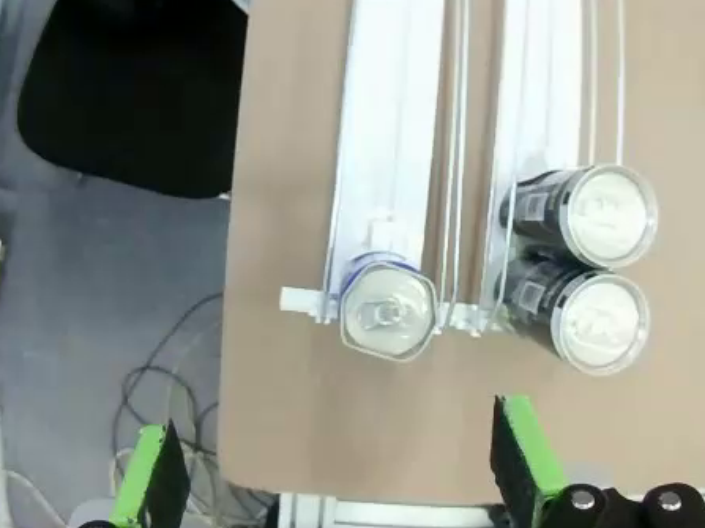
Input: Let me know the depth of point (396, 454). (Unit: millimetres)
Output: approx. 443 mm
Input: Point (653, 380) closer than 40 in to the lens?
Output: yes
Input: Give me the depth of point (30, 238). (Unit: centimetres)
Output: approx. 131.5 cm
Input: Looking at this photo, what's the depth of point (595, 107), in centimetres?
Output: approx. 42.2 cm
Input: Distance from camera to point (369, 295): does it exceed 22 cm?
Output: yes
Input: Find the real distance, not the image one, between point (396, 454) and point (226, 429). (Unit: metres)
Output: approx. 0.138 m
